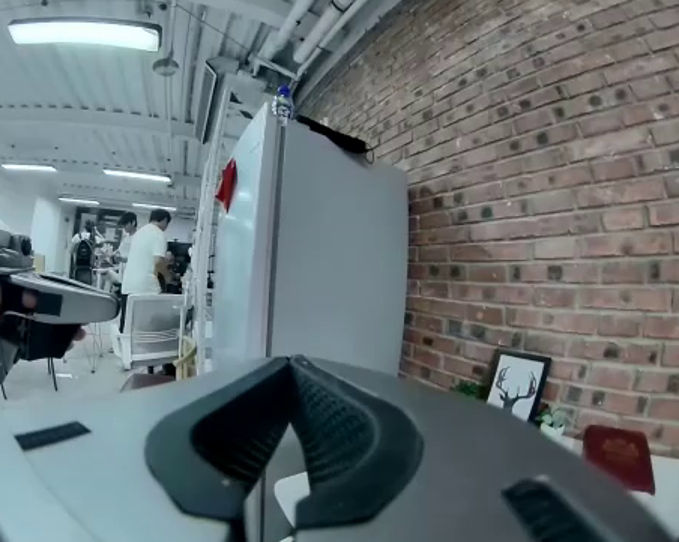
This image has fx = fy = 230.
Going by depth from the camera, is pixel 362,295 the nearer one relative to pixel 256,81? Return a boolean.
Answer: True
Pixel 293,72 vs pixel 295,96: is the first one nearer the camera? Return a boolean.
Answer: True
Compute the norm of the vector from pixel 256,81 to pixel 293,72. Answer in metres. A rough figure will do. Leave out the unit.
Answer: 0.3
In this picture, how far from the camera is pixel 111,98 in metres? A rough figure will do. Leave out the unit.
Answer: 1.3
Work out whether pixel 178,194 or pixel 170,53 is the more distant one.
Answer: pixel 178,194
